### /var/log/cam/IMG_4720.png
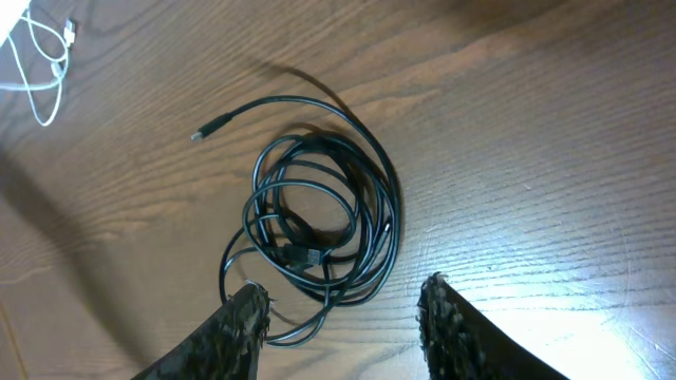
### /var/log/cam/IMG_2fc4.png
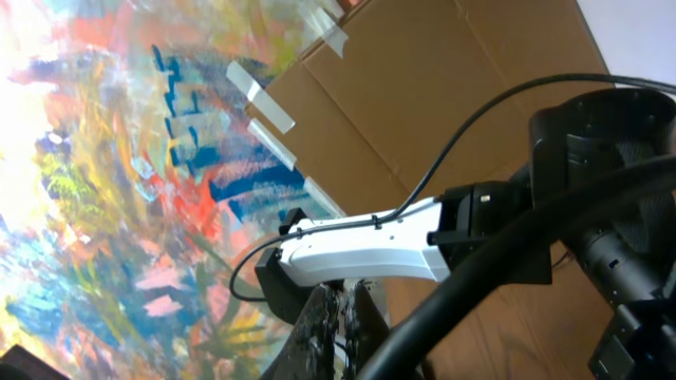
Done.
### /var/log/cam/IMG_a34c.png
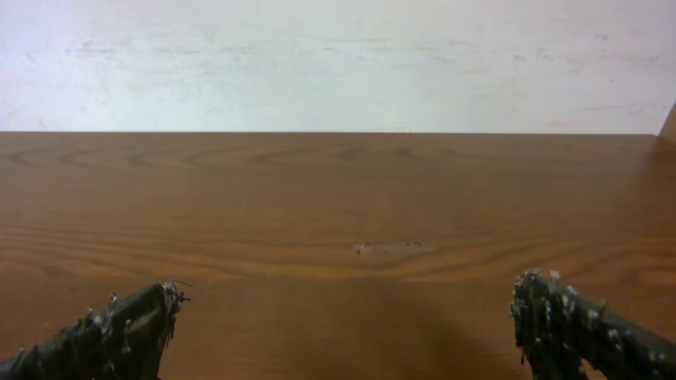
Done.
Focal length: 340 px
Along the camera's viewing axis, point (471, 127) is 606 mm out.
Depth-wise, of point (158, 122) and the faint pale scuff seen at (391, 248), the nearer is the faint pale scuff seen at (391, 248).
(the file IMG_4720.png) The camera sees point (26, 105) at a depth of 520 mm.
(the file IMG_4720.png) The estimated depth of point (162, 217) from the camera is 406 mm.
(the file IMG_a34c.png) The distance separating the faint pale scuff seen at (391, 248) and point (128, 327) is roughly 302 mm.
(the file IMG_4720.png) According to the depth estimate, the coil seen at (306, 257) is 289 mm from the camera.
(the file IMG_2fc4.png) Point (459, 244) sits 257 mm from the camera.
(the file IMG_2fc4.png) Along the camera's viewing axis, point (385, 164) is 1021 mm out.
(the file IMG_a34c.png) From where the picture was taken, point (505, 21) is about 520 mm away.
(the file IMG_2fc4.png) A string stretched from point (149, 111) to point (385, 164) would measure 693 mm.
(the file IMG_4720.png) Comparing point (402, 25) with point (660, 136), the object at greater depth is point (402, 25).
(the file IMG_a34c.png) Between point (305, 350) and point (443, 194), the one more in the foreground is point (305, 350).
